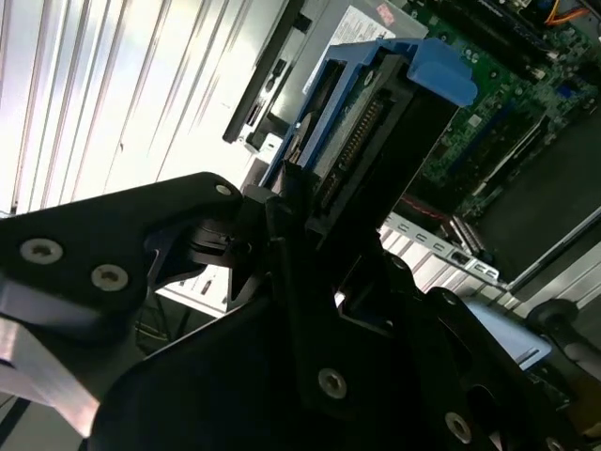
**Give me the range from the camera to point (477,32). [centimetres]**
Point (477,32) has a depth from the camera of 40 centimetres.

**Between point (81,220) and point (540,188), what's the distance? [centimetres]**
distance from point (81,220) to point (540,188) is roughly 49 centimetres

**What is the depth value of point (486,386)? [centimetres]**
The z-distance from the camera to point (486,386) is 9 centimetres.

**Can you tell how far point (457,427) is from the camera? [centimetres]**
The z-distance from the camera to point (457,427) is 7 centimetres.

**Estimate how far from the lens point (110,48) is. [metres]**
The distance from the camera to point (110,48) is 0.45 metres.

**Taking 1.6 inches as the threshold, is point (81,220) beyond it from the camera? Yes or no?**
Yes.

